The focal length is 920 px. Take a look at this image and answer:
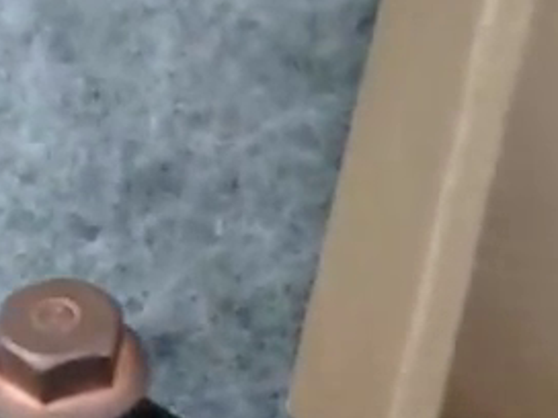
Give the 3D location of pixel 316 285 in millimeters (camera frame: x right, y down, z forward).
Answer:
(5, 11, 134)

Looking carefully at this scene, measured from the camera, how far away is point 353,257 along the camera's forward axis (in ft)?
0.396

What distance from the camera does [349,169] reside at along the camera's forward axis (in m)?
0.131

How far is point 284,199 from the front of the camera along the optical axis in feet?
0.446

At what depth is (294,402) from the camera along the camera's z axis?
0.132m

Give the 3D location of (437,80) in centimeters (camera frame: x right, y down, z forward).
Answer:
(1.7, -1.4, 10.6)

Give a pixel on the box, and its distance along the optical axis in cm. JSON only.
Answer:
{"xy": [433, 185], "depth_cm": 10.1}

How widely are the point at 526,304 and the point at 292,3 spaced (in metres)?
0.056

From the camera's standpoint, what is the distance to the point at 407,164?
110 millimetres

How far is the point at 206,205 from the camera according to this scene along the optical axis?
0.437ft

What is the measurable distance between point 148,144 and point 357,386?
0.046 metres

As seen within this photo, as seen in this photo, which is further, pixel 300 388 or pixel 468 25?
pixel 300 388

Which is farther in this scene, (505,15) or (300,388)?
(300,388)

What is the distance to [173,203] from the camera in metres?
0.132

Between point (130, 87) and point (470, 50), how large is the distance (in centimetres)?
5.0

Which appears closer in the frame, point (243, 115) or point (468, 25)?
point (468, 25)

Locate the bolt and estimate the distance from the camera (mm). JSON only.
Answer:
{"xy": [64, 361], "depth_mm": 94}

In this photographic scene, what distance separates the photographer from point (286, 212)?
0.447 feet

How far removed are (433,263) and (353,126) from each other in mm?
40
